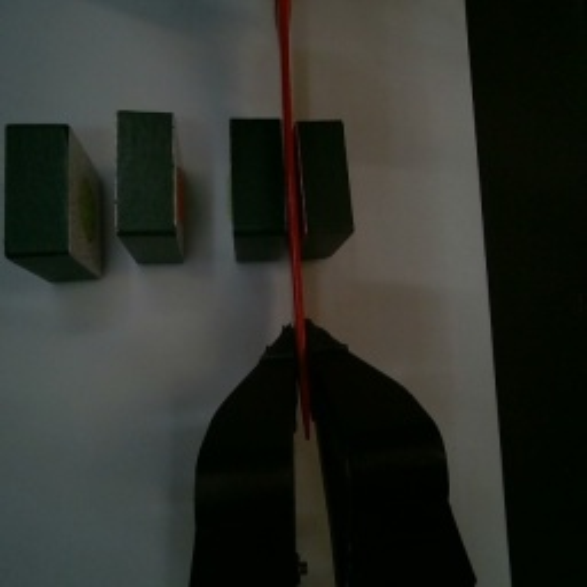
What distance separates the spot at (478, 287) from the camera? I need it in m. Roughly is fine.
About 0.17 m

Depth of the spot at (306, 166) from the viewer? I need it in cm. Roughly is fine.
About 13 cm

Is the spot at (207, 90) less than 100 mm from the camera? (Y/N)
N

